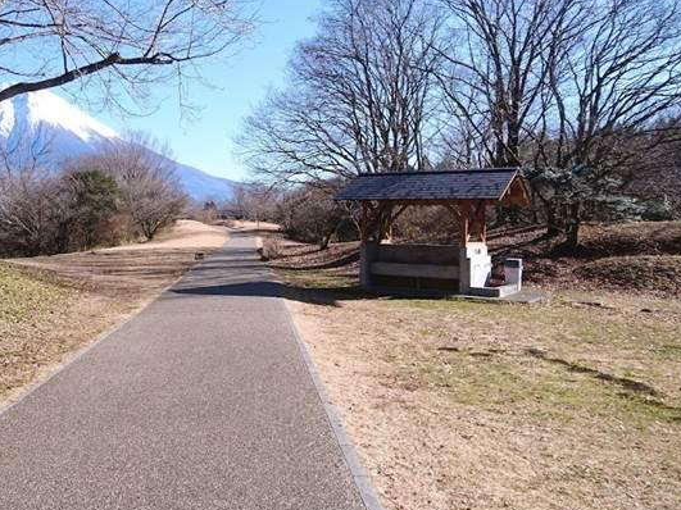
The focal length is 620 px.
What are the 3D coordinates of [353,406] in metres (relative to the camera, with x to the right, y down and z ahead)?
(0.11, 1.50, 6.33)

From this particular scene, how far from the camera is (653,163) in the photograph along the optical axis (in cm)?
2574

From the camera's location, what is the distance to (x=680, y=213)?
25.8 metres

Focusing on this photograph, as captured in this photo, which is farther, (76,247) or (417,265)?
(76,247)

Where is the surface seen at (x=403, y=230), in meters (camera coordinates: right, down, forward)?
(3.08, -1.28, 31.86)

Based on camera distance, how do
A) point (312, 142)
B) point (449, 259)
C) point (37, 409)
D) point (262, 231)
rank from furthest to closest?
point (262, 231) → point (312, 142) → point (449, 259) → point (37, 409)

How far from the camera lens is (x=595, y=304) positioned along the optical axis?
610 inches

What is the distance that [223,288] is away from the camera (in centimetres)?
1678

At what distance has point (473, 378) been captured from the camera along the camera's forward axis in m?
7.99

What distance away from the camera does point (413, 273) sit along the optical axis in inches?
697

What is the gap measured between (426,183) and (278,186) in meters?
10.4

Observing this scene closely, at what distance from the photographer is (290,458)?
4.71 metres

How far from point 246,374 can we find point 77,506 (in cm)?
348

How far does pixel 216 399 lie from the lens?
6.21 metres

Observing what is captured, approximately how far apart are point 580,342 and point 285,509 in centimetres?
815

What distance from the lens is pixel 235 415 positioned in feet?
18.6

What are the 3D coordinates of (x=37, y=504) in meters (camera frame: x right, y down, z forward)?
(-1.89, 1.56, 3.81)

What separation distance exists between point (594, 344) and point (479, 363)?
2863 millimetres

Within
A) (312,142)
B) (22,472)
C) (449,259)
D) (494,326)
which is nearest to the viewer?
(22,472)

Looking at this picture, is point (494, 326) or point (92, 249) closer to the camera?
point (494, 326)

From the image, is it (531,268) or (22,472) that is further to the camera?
(531,268)

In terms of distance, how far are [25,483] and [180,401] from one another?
2.07m

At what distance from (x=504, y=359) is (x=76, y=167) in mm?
49014
